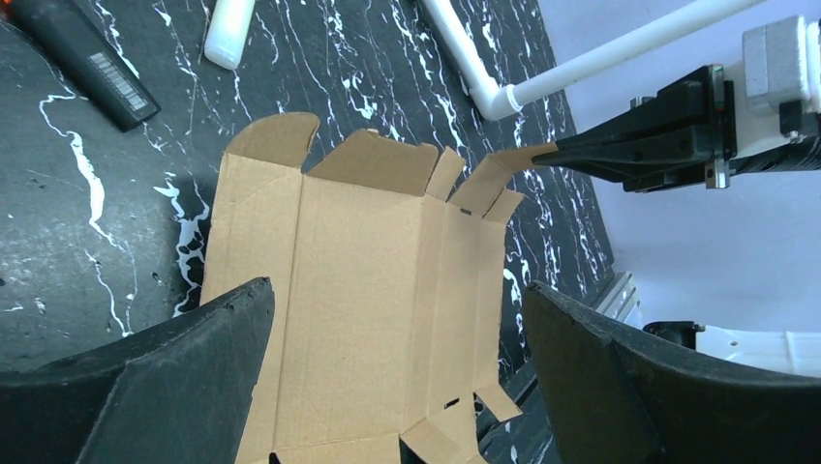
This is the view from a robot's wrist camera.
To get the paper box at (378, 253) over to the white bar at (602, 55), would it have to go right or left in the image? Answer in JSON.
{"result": "right"}
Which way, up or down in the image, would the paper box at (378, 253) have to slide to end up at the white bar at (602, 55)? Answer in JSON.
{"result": "up"}
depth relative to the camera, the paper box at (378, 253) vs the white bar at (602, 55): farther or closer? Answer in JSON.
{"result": "closer"}
